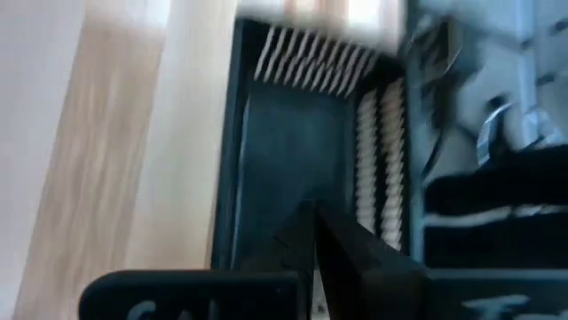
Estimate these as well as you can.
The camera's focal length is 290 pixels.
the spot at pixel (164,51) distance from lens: 0.191 metres
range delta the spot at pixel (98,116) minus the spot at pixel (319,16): -0.055 metres
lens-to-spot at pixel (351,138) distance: 0.221 metres
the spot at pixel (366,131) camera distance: 0.220 metres
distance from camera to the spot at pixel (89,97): 0.173 metres
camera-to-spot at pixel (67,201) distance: 0.161 metres
